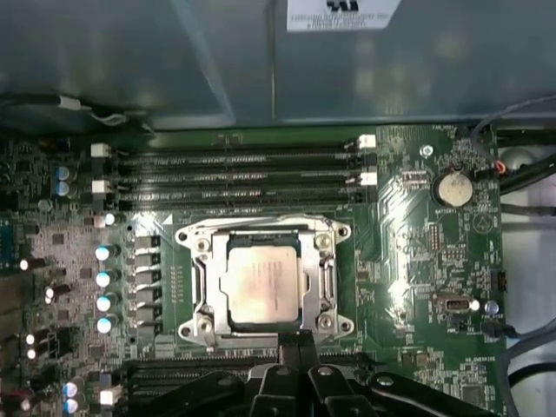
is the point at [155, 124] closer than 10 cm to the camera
No
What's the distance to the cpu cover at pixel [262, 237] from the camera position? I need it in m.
It's 0.198 m away.
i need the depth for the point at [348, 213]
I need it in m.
0.204 m or so.
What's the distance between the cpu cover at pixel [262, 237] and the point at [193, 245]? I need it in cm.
Close to 4.0 cm.
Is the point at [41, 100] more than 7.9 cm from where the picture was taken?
Yes
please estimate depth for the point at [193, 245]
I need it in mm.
The point at [193, 245] sits about 198 mm away.
